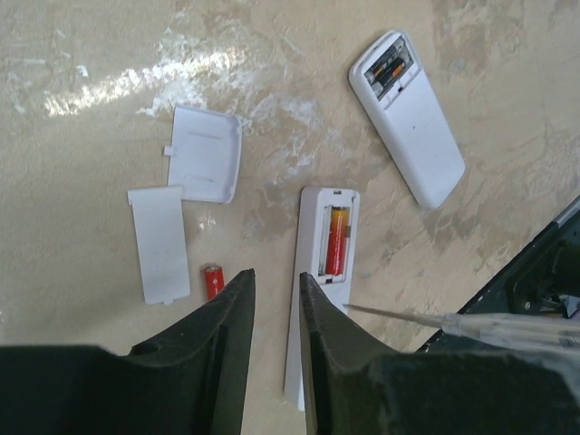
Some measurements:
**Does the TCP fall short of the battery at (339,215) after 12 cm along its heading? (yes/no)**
No.

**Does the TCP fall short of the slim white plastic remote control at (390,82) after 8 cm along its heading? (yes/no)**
Yes.

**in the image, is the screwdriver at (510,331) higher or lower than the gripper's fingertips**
In the image, the screwdriver at (510,331) appears lower than the gripper's fingertips.

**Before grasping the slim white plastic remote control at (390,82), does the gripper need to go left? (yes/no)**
No.

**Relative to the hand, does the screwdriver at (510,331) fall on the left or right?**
Compared with the jaws, the screwdriver at (510,331) is off to the right.

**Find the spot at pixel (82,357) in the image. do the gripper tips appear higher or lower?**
The gripper tips are higher in the image.

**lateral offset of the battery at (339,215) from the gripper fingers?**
The left/right displacement of the battery at (339,215) relative to the tool tip is 3.6 cm right.

